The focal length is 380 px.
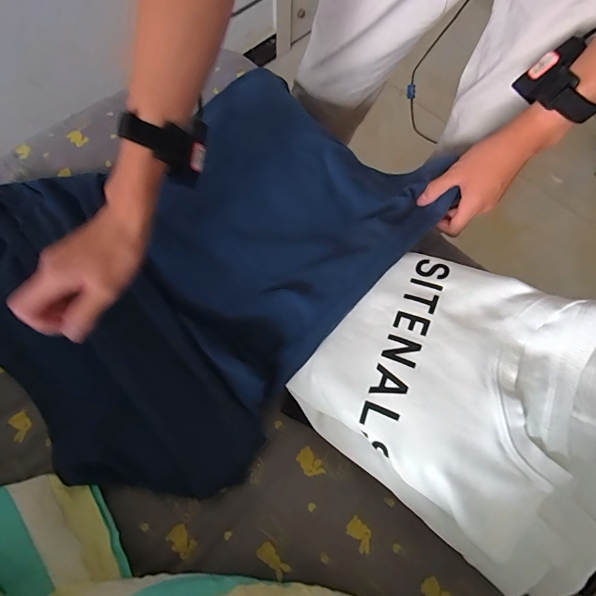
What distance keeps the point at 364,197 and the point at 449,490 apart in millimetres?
374

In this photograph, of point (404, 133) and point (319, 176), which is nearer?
point (319, 176)

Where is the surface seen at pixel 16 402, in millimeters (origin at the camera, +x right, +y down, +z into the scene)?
(-348, 128, 464)

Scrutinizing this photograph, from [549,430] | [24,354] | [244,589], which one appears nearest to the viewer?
[244,589]

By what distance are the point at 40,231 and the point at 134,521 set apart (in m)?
0.400

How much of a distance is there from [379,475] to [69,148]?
0.644 metres

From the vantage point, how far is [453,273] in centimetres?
45.6

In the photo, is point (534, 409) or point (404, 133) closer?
point (534, 409)

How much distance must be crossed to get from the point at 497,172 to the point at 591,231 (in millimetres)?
1178

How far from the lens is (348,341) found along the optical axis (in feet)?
1.474

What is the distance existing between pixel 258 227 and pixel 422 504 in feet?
1.255

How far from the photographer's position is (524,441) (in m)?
0.404

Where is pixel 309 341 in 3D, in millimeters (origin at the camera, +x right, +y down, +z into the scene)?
(12, 48, 452)

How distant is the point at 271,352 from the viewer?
17.67 inches

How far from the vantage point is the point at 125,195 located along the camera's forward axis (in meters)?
0.347

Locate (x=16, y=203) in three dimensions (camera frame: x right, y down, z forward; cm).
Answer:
(-40.4, -13.6, 52.1)

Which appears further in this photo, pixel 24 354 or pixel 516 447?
pixel 24 354

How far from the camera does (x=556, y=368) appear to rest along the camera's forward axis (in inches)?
16.58

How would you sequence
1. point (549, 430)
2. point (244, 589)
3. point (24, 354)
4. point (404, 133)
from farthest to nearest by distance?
point (404, 133) > point (24, 354) > point (549, 430) > point (244, 589)

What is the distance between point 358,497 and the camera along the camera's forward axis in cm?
46.2

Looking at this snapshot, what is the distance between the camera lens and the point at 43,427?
1.514 feet

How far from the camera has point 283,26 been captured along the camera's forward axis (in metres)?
1.419

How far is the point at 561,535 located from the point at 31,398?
0.600m
